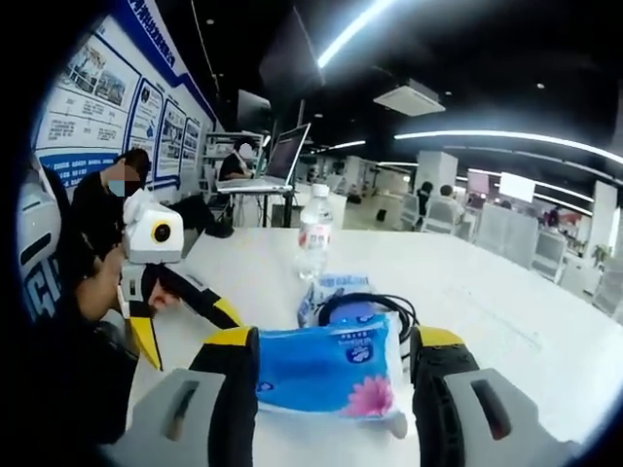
**How wide must the gripper open to fit around the bottle?**
Approx. 5.4cm

**Figure out the length of the bottle.**
Approx. 17.6cm

**What is the distance between the blue tissue pack at pixel (338,369) and the laptop at pixel (279,169), measured point to point?**
Approx. 76.2cm

**How far from the camera would you say the blue tissue pack at pixel (338,369) is?**
Approx. 11.6cm

